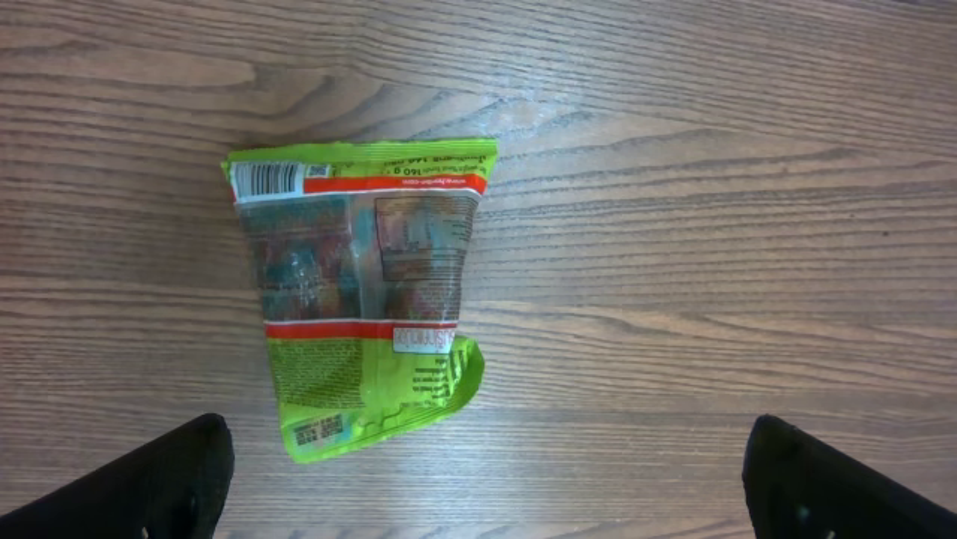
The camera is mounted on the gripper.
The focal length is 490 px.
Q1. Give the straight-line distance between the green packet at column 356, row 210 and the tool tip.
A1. 0.170 metres from the fingertips.

